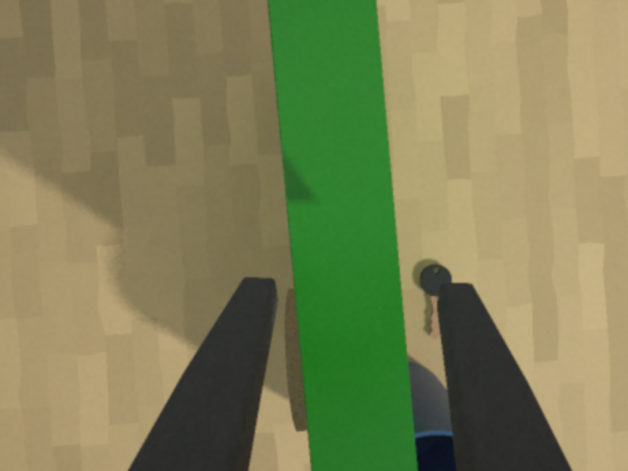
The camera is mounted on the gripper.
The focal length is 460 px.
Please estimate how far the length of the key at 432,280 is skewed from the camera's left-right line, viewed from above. 82 degrees
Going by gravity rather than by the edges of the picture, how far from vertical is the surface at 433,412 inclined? 2 degrees
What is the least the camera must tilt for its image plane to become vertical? 85 degrees
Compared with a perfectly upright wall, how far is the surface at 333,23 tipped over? 90 degrees
